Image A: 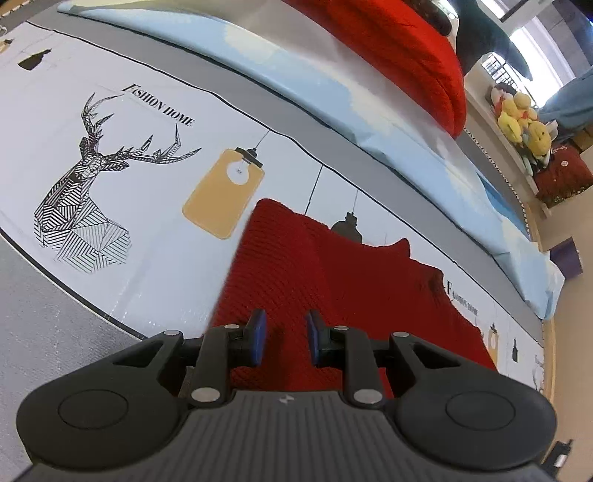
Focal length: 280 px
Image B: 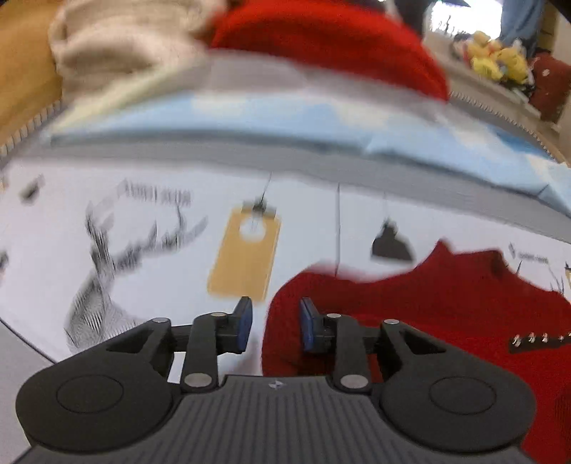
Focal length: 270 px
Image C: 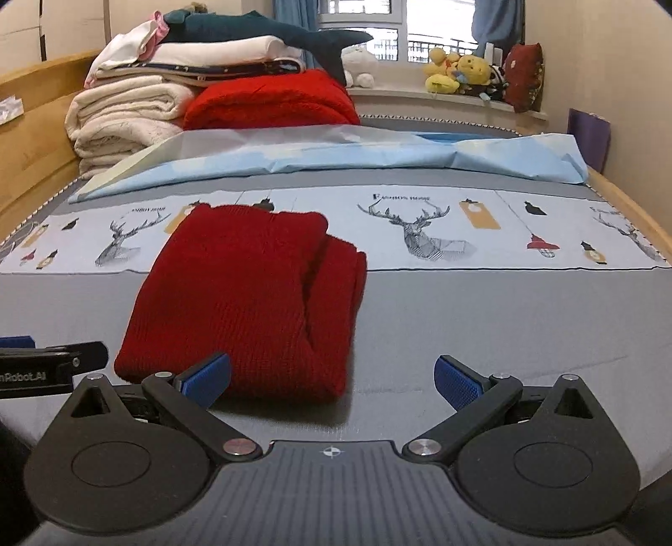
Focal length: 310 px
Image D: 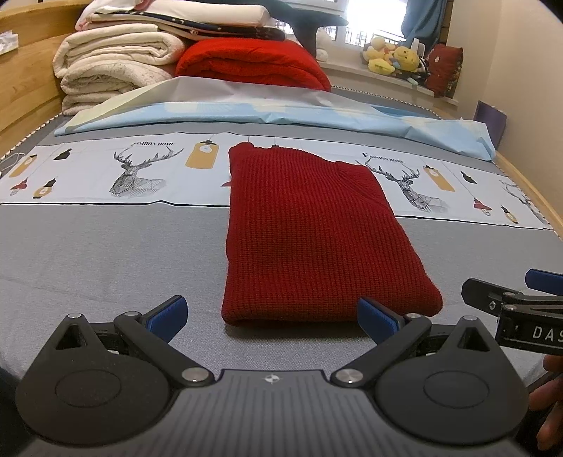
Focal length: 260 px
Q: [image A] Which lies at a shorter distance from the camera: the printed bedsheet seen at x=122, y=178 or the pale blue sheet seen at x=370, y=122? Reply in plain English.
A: Of the printed bedsheet seen at x=122, y=178 and the pale blue sheet seen at x=370, y=122, the shallower in depth is the printed bedsheet.
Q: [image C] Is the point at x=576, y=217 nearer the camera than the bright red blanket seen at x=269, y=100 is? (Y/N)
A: Y
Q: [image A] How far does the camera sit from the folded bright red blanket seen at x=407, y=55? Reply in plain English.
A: The scene depth at the folded bright red blanket seen at x=407, y=55 is 41.5cm.
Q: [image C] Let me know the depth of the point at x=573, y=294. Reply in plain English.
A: The estimated depth of the point at x=573, y=294 from the camera is 38.5cm.
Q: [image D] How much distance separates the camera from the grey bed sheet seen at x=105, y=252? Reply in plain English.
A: Measured from the camera, the grey bed sheet seen at x=105, y=252 is 32.8cm away.
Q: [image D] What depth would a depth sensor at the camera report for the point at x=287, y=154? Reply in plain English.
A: The camera is separated from the point at x=287, y=154 by 38.2cm.
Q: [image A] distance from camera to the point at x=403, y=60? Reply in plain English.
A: Seen from the camera, the point at x=403, y=60 lies at a depth of 42.8cm.
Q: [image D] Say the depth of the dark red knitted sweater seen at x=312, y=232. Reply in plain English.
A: The range from the camera to the dark red knitted sweater seen at x=312, y=232 is 27.5cm.
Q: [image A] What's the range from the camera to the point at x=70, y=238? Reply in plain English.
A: The distance from the camera to the point at x=70, y=238 comes out to 20.2cm.
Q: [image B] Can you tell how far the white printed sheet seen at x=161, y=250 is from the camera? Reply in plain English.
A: The white printed sheet seen at x=161, y=250 sits 26.5cm from the camera.
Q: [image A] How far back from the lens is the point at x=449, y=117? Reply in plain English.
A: Looking through the camera, the point at x=449, y=117 is about 50.1cm away.
